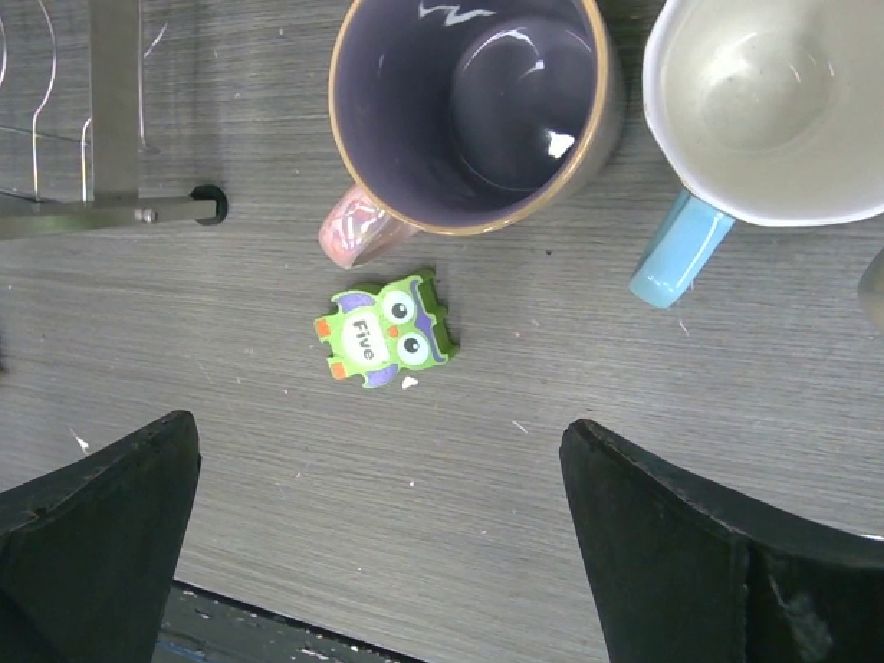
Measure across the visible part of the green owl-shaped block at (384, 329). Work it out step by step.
Physical size ≈ 6.5 cm
Opposite edges: (331, 349), (444, 309)
Size in the image = √((444 − 331)² + (349 − 309)²) = 120 px
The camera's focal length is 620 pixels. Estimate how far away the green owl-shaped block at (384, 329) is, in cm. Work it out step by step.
Depth = focal length × physical size / size in the image = 620 × 6.5 / 120 = 33.6 cm
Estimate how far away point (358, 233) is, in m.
0.230
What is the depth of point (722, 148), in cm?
25.2
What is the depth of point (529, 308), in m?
0.312
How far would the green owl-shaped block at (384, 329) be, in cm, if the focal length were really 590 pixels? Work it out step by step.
Depth = focal length × physical size / size in the image = 590 × 6.5 / 120 = 32.0 cm
